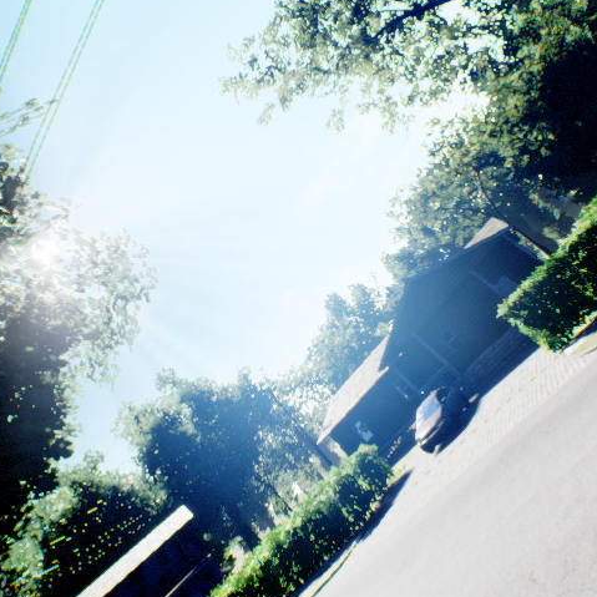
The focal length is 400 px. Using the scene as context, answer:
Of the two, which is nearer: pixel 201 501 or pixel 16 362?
pixel 16 362

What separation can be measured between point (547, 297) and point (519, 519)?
28.5 ft

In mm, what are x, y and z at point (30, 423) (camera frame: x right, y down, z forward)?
(-7436, 3403, 11030)

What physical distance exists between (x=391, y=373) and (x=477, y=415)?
13868 millimetres

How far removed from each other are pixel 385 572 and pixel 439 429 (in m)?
8.19

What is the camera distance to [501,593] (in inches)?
229

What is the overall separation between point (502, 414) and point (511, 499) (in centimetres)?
600

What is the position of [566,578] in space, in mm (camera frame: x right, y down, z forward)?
(3038, 3157, 4998)

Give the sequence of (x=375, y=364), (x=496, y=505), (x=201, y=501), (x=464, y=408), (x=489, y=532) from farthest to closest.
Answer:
(x=201, y=501), (x=375, y=364), (x=464, y=408), (x=496, y=505), (x=489, y=532)

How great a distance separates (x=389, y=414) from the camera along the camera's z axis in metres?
31.3

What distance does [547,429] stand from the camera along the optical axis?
30.1 feet

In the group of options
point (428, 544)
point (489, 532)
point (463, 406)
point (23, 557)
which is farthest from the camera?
point (463, 406)

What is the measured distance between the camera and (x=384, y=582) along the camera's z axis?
33.2ft

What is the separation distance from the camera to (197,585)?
1412 inches

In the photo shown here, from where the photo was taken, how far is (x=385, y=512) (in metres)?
16.5

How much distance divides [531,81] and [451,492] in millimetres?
48914

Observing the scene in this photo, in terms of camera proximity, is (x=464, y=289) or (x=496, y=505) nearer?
(x=496, y=505)

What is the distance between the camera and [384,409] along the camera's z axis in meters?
31.4

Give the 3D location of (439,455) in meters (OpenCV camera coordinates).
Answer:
(5.66, 6.24, 17.05)

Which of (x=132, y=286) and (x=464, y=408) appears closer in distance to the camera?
(x=132, y=286)

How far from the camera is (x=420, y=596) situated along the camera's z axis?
25.8ft

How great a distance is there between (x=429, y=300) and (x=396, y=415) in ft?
35.9

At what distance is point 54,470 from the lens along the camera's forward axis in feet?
45.2
